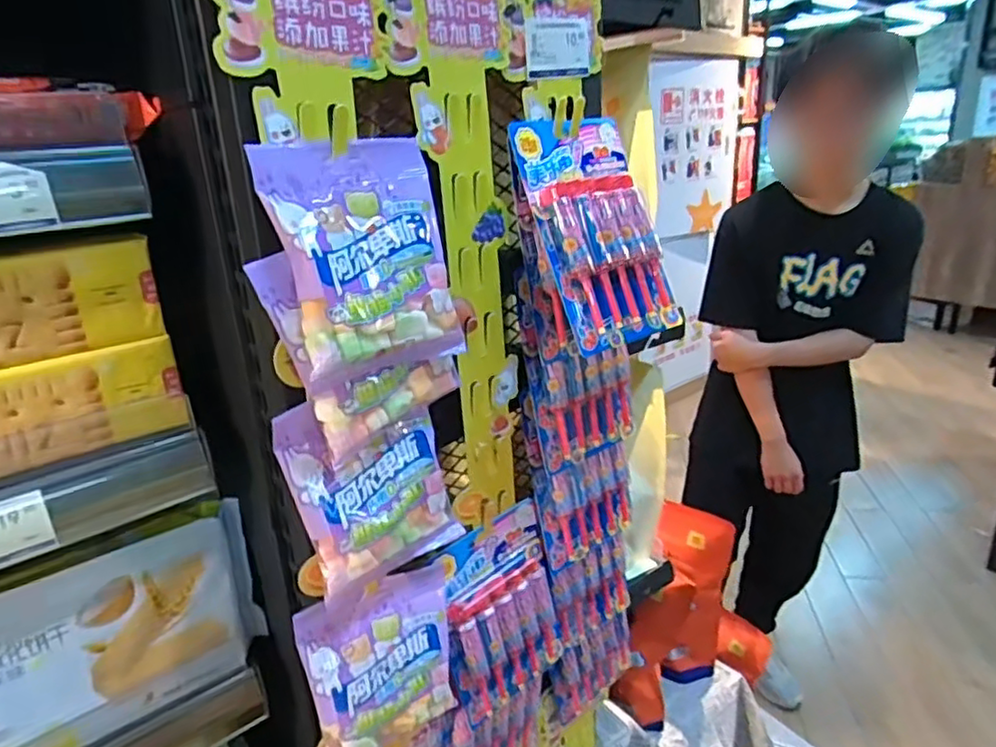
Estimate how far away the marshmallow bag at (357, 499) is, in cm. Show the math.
Edge pixels: (305, 402), (370, 580)
Real size ≈ 13.0 cm
Size in pixels = sqrt((370 - 305)^2 + (580 - 402)^2) = 189 px
Focal length ≈ 640 px
Depth = focal length * real size / size in pixels = 640 * 13.0 / 189 = 44.0 cm
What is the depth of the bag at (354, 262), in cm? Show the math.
Edge pixels: (320, 142), (377, 370)
Real size ≈ 14.5 cm
Size in pixels = sqrt((377 - 320)^2 + (370 - 142)^2) = 235 px
Depth = focal length * real size / size in pixels = 640 * 14.5 / 235 = 39.5 cm
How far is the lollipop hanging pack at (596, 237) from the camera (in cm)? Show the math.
Edge pixels: (550, 119), (633, 352)
Real size ≈ 19.0 cm
Size in pixels = sqrt((633 - 550)^2 + (352 - 119)^2) = 247 px
Depth = focal length * real size / size in pixels = 640 * 19.0 / 247 = 49.2 cm
